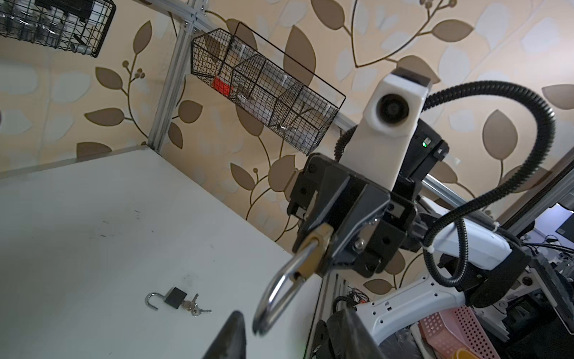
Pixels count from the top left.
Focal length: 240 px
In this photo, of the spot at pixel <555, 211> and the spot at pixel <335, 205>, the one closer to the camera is the spot at pixel <335, 205>.
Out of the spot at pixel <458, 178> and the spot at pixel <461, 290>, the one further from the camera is the spot at pixel <458, 178>.
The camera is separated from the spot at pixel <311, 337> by 56.1 centimetres.
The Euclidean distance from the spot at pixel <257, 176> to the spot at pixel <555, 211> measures 85.8 centimetres.
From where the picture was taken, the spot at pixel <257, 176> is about 81.8 centimetres away.
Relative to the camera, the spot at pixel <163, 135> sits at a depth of 87.1 centimetres.
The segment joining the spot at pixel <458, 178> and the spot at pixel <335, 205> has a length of 63.1 centimetres.
